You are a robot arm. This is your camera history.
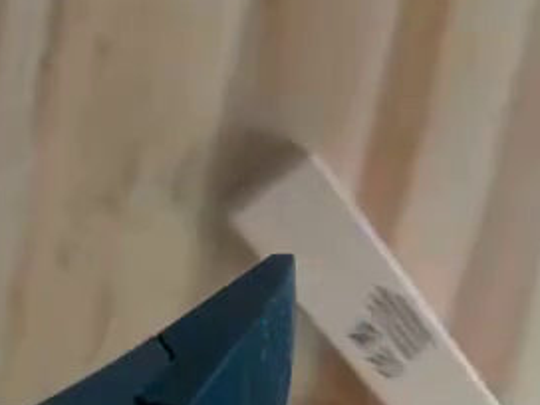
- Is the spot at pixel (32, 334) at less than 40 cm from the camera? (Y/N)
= Y
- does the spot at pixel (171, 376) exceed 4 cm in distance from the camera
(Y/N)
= Y
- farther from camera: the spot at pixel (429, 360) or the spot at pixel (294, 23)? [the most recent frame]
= spot at pixel (429, 360)
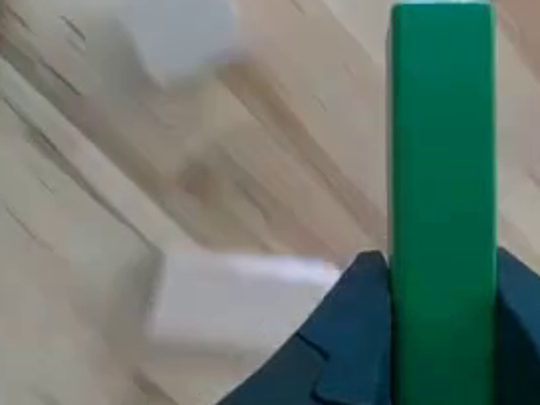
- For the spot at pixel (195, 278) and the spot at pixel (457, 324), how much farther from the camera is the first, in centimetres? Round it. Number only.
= 15
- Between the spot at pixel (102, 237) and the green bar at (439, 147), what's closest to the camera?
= green bar at (439, 147)
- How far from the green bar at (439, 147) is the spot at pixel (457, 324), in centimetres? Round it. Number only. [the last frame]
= 2
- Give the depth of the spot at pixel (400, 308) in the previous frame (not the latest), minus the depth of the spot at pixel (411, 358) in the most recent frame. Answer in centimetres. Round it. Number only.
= 13
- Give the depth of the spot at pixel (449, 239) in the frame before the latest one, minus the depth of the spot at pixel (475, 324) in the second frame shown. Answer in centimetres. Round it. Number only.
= 13
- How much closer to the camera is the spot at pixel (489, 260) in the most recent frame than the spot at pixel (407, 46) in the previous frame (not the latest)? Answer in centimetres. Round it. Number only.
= 11
